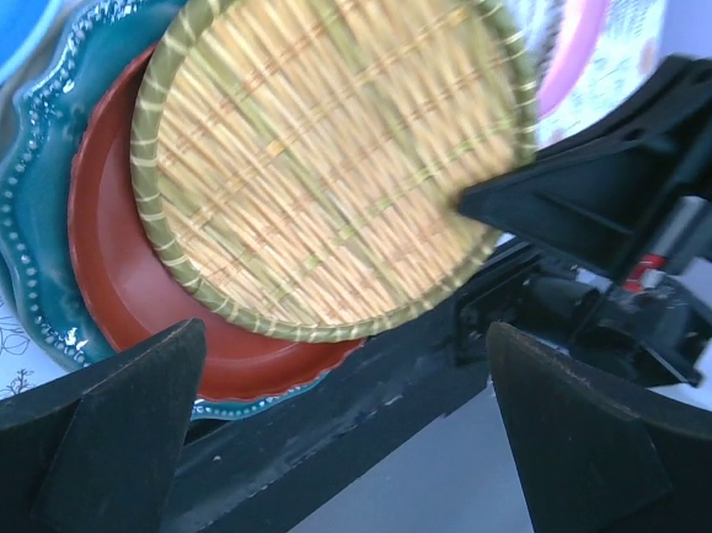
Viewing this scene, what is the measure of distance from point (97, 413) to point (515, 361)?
98 mm

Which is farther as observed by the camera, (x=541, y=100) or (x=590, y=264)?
(x=541, y=100)

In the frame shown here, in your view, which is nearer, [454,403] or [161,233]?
[161,233]

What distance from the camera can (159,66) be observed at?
0.164 metres

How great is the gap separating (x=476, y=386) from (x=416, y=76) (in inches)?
13.29

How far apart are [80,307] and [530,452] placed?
0.533 feet

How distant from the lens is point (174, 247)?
7.70 inches

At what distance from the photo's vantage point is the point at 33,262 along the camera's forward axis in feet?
0.542

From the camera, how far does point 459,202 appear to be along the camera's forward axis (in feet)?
0.783

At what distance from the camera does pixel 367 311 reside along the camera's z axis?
251mm

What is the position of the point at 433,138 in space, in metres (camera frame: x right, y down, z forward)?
(0.036, -0.059, 0.223)

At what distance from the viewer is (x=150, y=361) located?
0.110m

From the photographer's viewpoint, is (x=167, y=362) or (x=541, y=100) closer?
(x=167, y=362)

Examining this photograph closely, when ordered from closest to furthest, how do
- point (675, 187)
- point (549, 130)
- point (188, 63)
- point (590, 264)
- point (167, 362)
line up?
point (167, 362) < point (188, 63) < point (675, 187) < point (590, 264) < point (549, 130)

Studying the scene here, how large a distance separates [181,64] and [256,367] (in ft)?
0.466

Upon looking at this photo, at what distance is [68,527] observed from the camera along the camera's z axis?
7.8 cm

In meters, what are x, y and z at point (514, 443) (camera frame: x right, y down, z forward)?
(0.042, 0.047, 0.126)

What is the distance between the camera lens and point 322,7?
0.580ft

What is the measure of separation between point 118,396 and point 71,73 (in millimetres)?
120

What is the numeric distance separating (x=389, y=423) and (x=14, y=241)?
0.987ft

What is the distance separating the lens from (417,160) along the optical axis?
0.745 ft

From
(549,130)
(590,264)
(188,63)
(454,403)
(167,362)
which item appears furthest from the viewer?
(454,403)

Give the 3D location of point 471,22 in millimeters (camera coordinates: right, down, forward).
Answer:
(46, -97, 193)
